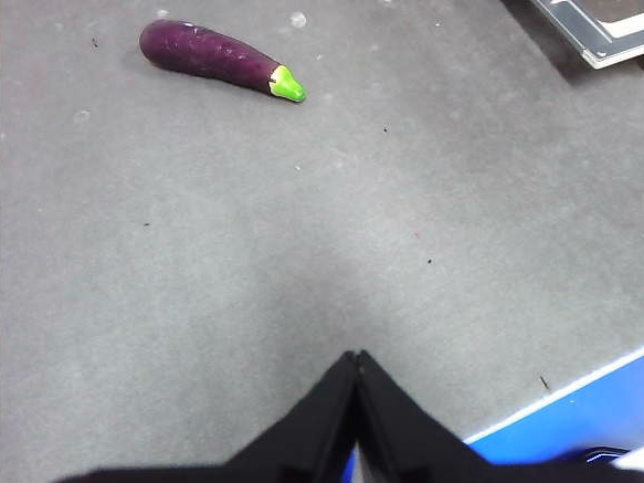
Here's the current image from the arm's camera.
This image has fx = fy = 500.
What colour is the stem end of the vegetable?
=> The stem end is bright green.
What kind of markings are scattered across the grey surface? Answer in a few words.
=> Small dark specks and pale spots
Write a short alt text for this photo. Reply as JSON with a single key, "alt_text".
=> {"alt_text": "An eggplant lying on a speckled grey surface, with a blue area in the bottom right corner and dark gripper parts at the bottom edge."}
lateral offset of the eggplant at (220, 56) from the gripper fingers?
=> 121 mm left
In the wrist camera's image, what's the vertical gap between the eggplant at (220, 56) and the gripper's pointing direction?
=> 88 mm up
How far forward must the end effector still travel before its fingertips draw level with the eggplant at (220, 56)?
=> about 379 mm
